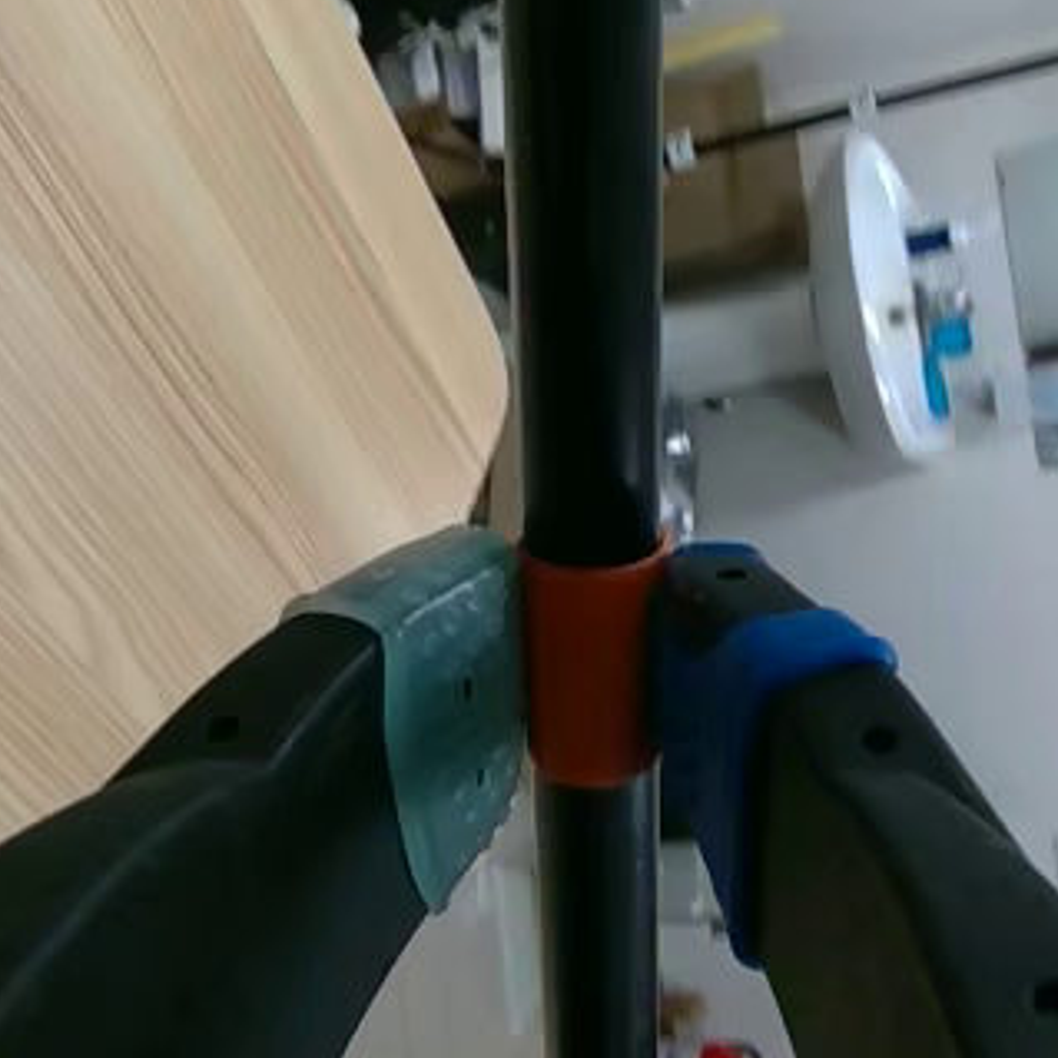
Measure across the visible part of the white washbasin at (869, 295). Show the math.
Real size ≈ 50.8 cm
Edges: (843, 145), (899, 459)
Apparent size = √((899 - 843)² + (459 - 145)²) = 319 px
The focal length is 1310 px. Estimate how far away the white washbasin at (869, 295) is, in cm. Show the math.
Depth = focal length · real size / apparent size = 1310 · 50.8 / 319 = 208.6 cm
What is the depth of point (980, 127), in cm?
244.5
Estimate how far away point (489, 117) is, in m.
2.035
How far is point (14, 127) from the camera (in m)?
0.378
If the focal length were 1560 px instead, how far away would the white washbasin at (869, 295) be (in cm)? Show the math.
Depth = focal length · real size / apparent size = 1560 · 50.8 / 319 = 248.4 cm
